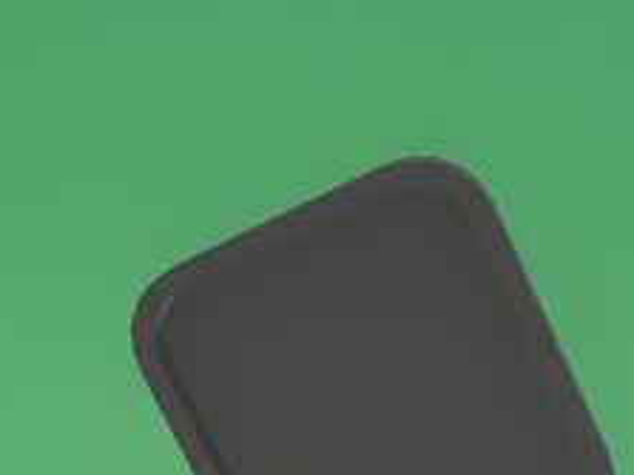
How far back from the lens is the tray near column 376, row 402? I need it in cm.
36.2

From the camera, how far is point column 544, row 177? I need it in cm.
34.6

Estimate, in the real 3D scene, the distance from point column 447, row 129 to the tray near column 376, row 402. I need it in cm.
8.3

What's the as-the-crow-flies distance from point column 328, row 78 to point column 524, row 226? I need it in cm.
7.0

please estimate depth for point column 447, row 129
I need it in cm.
34.9

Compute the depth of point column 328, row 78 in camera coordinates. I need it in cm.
35.2

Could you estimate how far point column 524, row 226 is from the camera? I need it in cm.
34.9

